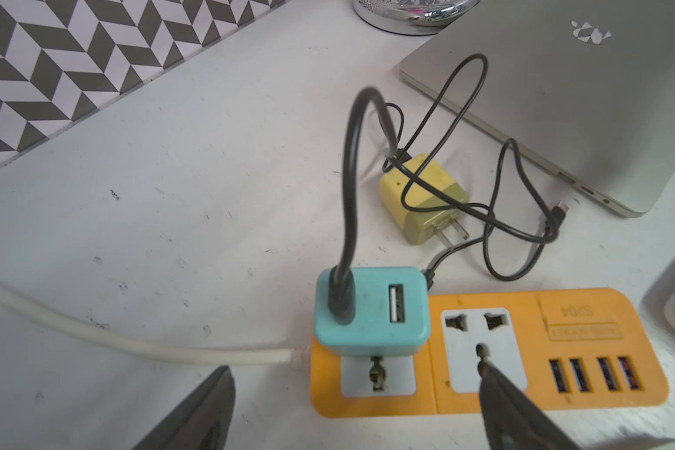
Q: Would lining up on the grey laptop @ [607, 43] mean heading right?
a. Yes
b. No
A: a.
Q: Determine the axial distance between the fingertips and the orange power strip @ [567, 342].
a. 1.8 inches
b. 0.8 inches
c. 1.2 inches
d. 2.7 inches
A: c.
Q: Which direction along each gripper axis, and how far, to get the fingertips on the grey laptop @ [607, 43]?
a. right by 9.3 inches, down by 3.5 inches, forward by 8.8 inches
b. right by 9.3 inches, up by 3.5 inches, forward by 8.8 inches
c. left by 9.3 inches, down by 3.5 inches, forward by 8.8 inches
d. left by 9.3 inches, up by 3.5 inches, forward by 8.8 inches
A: b.
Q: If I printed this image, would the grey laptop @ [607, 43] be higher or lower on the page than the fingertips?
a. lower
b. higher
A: b.
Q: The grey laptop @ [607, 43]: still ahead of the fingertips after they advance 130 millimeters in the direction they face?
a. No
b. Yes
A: b.
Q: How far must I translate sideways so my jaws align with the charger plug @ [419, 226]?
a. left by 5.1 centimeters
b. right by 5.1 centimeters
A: b.
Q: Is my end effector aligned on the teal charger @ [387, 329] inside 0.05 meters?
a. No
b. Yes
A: b.
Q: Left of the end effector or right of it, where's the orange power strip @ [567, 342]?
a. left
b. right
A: b.
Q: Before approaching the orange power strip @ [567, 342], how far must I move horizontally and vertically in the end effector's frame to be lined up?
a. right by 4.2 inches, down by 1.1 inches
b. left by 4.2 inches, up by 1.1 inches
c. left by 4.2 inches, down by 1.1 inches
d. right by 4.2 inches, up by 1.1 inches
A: a.
